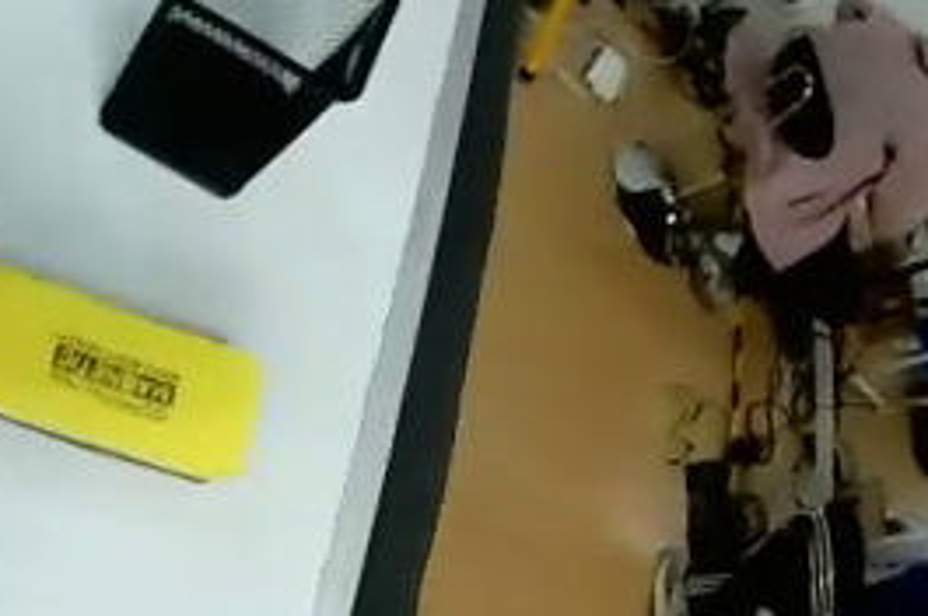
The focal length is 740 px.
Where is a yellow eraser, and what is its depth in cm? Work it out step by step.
Location: (96, 372)
Edges: (88, 446), (134, 313)
Apparent size = sqrt((134 - 88)**2 + (446 - 313)**2) = 141 px
Actual size ~ 5.0 cm
Depth = focal length * actual size / apparent size = 740 * 5.0 / 141 = 26.2 cm
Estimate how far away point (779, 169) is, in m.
1.33
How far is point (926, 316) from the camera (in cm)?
265.1
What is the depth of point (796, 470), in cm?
211.8
